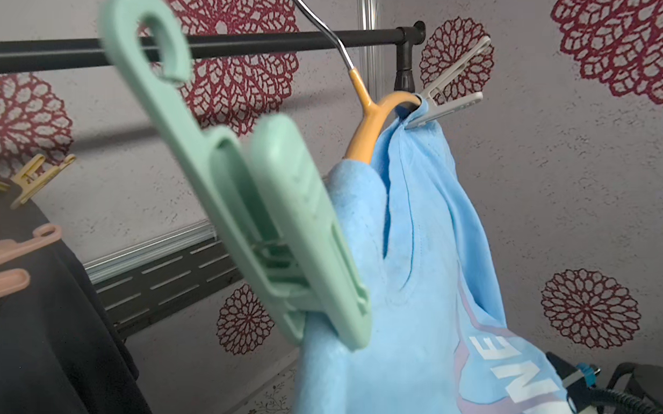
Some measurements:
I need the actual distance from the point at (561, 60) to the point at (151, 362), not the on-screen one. 92.4 centimeters
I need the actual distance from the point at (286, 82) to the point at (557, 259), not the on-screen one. 67.7 centimeters
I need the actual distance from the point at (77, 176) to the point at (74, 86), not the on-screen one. 12.0 centimeters
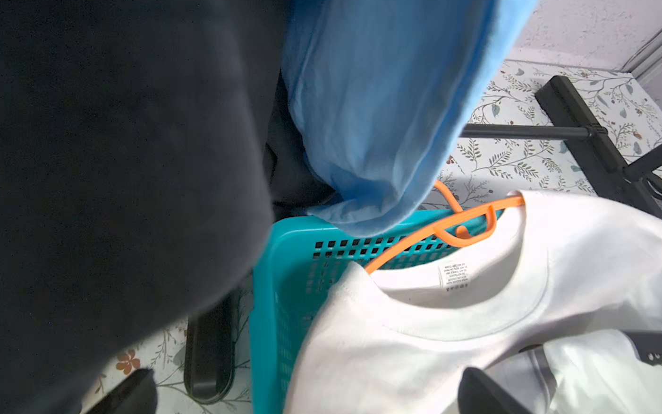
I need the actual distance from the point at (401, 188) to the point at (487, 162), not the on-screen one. 36.6 centimeters
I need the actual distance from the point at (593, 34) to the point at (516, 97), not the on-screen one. 22.7 centimeters
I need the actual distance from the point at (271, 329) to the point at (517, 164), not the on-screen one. 42.7 centimeters
